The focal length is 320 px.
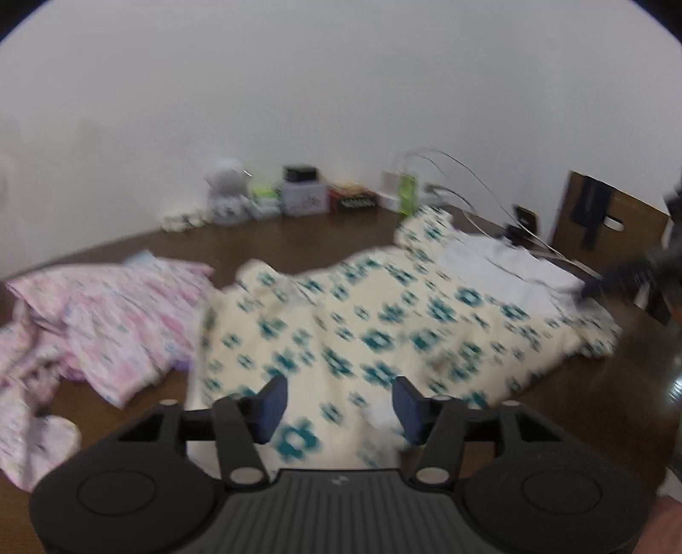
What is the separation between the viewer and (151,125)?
458 mm

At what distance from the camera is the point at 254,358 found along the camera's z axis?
23.5cm

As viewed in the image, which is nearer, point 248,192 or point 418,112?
point 248,192

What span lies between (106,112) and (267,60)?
337mm

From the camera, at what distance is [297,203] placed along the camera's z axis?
2.007 ft

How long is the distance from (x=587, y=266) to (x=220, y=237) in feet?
3.19

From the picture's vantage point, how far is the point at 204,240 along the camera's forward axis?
0.50 metres

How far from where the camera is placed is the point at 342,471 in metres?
0.06

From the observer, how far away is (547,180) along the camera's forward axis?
1.04 meters

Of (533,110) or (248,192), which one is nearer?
(248,192)

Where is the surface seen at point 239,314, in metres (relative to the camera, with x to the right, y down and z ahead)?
(-0.081, 0.005, 0.245)

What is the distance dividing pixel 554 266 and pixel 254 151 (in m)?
0.61

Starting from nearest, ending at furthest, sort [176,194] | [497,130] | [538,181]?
[176,194]
[497,130]
[538,181]

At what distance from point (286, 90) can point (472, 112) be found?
0.55 metres

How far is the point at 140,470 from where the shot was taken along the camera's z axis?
5.3 cm

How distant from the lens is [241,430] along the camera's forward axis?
0.08m

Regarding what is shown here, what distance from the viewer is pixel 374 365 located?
256mm

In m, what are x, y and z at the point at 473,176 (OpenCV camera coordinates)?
(0.403, -0.402, 0.858)

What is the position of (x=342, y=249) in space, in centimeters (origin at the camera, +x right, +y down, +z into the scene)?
(0.2, -8.9, 47.5)

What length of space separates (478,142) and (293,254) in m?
0.73

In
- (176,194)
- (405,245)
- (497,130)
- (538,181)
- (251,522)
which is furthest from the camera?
(538,181)

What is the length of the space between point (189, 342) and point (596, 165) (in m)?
1.35

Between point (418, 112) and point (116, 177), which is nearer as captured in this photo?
point (116, 177)
